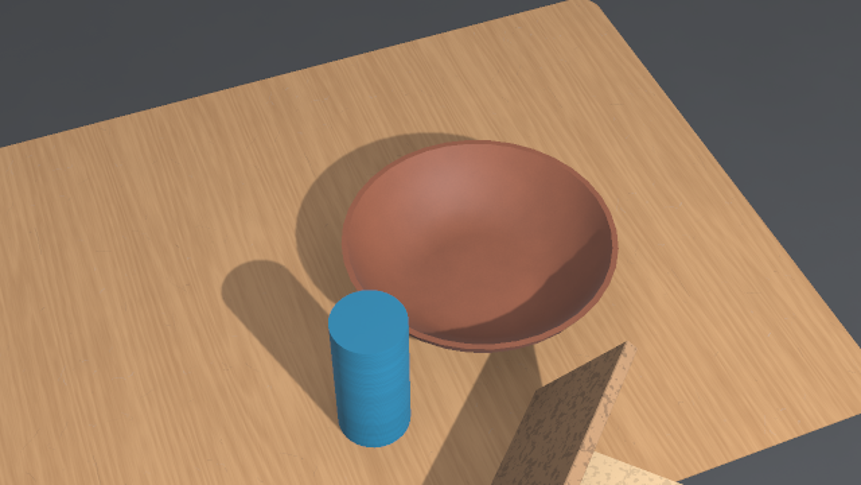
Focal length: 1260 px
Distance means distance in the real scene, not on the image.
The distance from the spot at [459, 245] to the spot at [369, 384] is 5 inches.
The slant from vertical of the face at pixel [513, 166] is 32°.
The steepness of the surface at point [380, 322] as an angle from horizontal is 0°.
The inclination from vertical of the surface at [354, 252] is 30°.
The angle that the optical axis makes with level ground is 49°.
